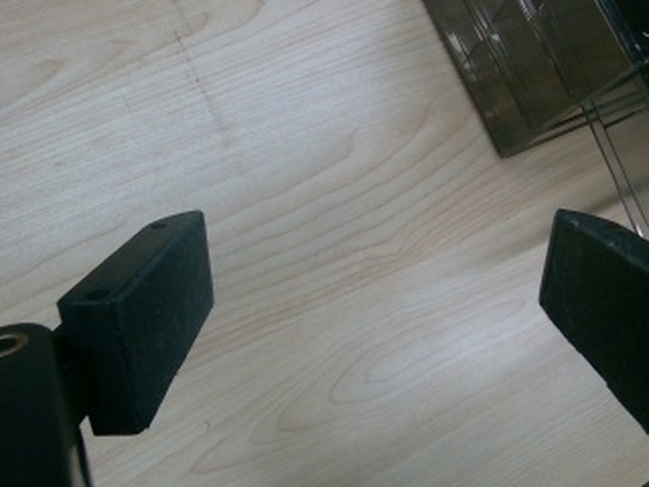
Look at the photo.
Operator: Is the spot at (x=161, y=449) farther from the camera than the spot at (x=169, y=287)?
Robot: Yes
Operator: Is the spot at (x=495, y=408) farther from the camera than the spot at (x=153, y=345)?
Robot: Yes
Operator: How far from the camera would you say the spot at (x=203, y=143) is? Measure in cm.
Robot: 25 cm
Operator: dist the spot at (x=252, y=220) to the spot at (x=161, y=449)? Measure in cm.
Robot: 12 cm
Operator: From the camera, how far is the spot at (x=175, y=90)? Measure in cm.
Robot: 25 cm
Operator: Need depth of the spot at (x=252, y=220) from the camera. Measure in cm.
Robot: 24 cm
